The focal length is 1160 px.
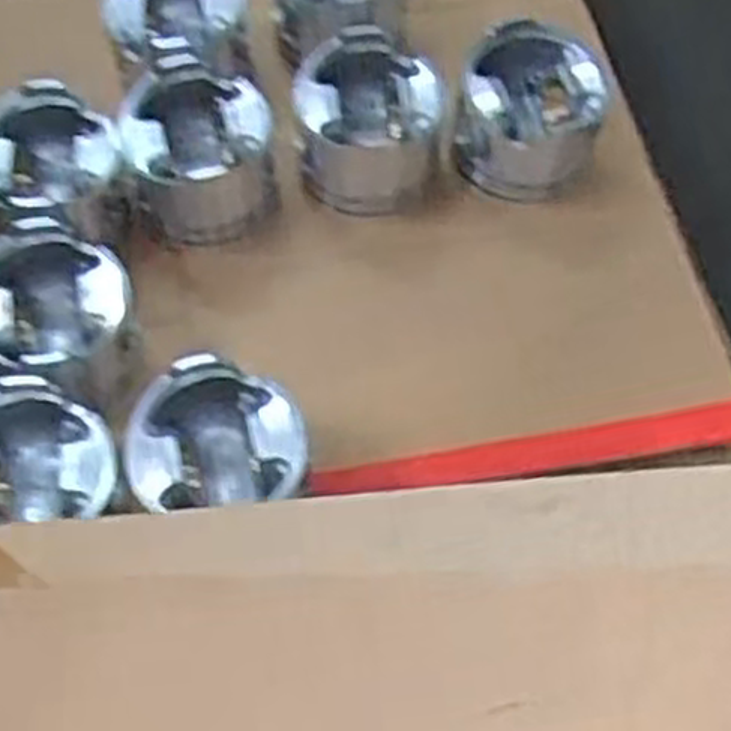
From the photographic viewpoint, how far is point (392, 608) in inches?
19.52

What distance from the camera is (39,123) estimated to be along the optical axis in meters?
0.876

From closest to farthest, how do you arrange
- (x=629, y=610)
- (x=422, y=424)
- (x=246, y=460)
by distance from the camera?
(x=629, y=610) → (x=246, y=460) → (x=422, y=424)

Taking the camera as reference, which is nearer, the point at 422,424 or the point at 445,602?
the point at 445,602

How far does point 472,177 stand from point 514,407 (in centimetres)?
19.5

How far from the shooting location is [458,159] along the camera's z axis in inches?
37.00

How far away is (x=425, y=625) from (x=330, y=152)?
0.471m

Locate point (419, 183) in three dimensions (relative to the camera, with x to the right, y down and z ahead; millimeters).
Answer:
(41, -141, 896)

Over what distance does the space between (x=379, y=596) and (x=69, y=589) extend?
0.636ft

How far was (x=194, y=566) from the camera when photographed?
0.560m

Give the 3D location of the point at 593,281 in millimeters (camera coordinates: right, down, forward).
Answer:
(179, -67, 928)

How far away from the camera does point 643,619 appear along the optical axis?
17.35 inches

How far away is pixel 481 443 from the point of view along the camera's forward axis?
2.778 feet

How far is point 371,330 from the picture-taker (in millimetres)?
875

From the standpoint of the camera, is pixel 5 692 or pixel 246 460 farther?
pixel 246 460

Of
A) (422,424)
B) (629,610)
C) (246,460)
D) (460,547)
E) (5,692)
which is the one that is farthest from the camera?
(422,424)

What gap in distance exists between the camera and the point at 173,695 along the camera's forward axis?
21.11 inches

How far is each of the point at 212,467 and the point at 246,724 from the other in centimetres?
29.8

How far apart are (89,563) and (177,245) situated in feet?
1.167

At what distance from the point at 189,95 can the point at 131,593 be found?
1.490ft

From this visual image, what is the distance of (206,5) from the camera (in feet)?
3.045

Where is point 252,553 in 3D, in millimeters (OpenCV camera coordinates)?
(-53, 87, 541)
